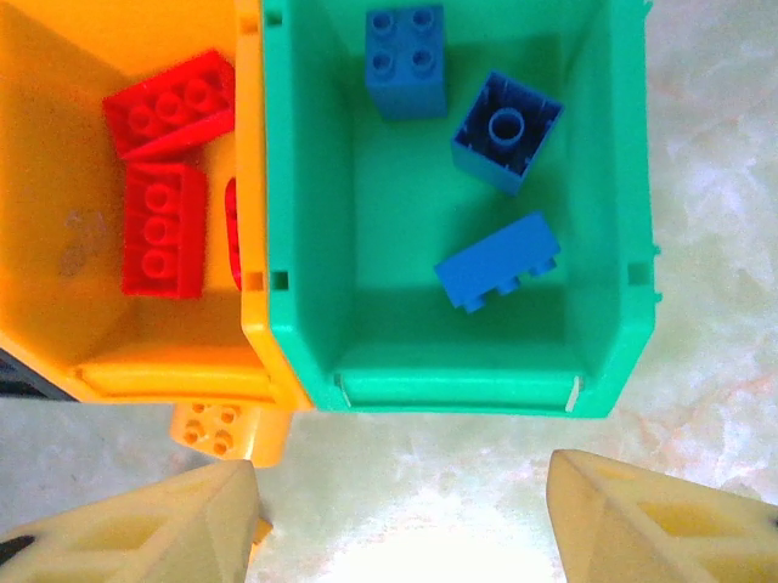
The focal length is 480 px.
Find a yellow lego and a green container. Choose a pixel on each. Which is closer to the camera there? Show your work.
Yellow lego: pixel (213, 428), depth ≈ 23.1 cm
Green container: pixel (450, 394), depth ≈ 19.0 cm
Comparison: 19.0 < 23.1
Answer: green container
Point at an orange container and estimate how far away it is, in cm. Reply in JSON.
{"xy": [172, 366], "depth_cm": 20.6}
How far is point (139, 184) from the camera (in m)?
0.232
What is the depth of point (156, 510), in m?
0.071
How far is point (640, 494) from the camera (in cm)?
7.1
